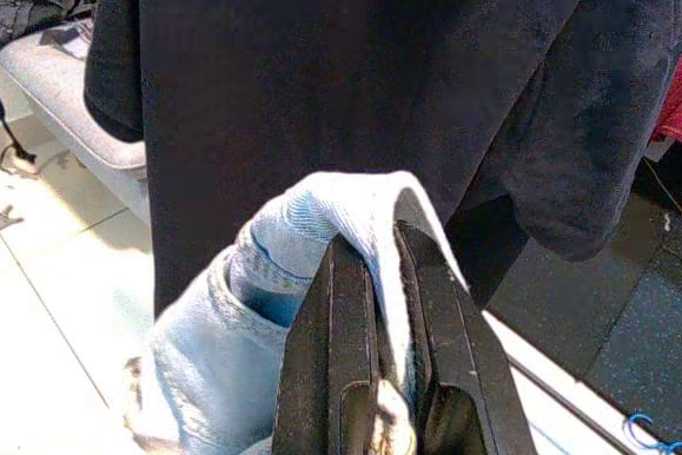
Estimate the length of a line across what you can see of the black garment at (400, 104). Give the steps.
Actual size ≈ 42.3 cm
Opposite edges: (88, 104), (660, 104)
Size in pixels = 660 − 88 = 572 px
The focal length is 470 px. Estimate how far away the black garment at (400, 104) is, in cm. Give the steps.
Distance from the camera = focal length × actual size / size in pixels = 470 × 42.3 / 572 = 34.8 cm
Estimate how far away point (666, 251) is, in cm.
106.6
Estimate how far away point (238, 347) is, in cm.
12.8
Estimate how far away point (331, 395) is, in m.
0.063
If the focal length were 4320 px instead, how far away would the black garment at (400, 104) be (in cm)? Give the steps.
Distance from the camera = focal length × actual size / size in pixels = 4320 × 42.3 / 572 = 319.5 cm
